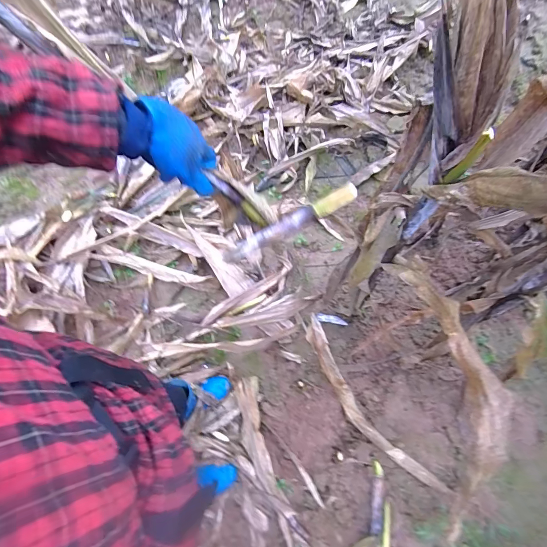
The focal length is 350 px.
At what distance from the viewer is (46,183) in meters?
1.552

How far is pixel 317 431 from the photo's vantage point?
3.589 feet

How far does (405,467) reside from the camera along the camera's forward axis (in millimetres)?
1027

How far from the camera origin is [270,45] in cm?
211.1

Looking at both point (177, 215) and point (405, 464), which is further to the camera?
point (177, 215)

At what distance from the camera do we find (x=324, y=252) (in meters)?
1.492

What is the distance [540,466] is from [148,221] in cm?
157.4

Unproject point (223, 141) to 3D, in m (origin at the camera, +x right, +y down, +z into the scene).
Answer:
(-0.248, -0.650, 1.702)

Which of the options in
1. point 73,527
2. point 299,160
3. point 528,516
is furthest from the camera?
point 299,160

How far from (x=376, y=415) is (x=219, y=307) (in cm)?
64.9

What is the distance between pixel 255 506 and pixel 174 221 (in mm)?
1065

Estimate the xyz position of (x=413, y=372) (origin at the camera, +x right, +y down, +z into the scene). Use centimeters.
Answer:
(48.2, 34.0, 119.0)

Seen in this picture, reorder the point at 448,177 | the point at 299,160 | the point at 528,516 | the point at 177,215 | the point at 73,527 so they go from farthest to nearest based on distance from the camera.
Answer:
the point at 299,160
the point at 177,215
the point at 528,516
the point at 448,177
the point at 73,527

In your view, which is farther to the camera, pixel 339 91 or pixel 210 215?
pixel 339 91

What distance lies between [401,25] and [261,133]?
132.1 centimetres

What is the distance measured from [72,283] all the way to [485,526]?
151.6 cm

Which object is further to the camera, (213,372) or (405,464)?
(213,372)

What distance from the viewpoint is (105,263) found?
1.341 meters

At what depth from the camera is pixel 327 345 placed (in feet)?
3.894

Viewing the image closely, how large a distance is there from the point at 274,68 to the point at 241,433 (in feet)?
6.151

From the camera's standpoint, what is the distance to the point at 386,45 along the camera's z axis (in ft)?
6.889

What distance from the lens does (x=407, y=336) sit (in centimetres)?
124.8

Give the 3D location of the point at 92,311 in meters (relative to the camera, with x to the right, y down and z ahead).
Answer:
(-0.599, 0.127, 1.147)
